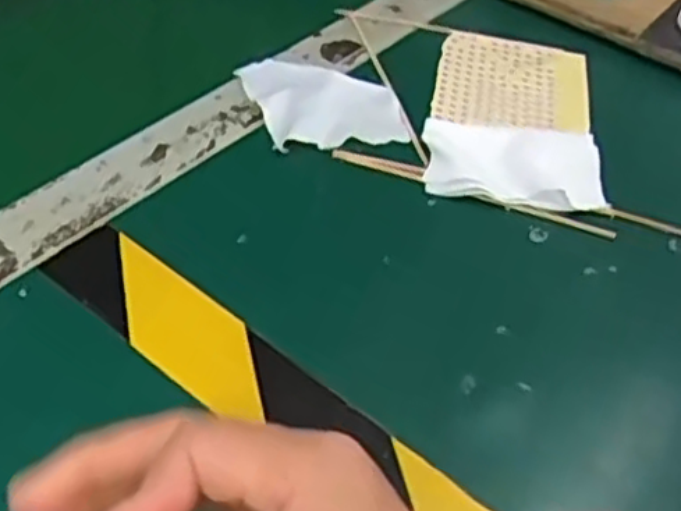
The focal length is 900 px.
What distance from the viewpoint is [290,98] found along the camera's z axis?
0.48m

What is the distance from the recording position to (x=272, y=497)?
23.6 cm

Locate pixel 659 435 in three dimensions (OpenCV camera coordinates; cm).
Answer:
(24.3, 13.7, 68.1)

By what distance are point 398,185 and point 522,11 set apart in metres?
0.21

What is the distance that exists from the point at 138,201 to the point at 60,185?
3.8cm

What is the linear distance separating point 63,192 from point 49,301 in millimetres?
70

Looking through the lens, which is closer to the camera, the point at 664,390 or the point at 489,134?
the point at 489,134

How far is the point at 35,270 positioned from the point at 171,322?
2.65 inches

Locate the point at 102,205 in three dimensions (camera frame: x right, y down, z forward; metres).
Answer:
(-0.113, -0.024, 0.434)

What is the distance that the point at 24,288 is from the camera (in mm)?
392

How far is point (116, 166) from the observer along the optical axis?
1.491 ft

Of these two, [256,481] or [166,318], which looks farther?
[166,318]

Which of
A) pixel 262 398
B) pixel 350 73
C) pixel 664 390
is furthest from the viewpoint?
pixel 664 390

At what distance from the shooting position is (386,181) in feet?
1.51

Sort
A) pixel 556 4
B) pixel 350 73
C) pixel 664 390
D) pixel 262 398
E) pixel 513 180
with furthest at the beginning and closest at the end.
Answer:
pixel 664 390 → pixel 556 4 → pixel 350 73 → pixel 513 180 → pixel 262 398

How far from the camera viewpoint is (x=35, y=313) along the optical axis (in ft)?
1.26

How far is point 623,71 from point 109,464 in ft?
1.38

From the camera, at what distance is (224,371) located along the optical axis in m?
0.36

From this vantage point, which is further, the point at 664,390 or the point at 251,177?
the point at 664,390

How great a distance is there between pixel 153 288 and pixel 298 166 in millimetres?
109

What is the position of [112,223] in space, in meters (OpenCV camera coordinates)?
(-0.107, -0.015, 0.426)

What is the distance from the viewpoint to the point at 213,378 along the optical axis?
14.29 inches

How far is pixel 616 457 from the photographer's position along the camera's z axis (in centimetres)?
69.6
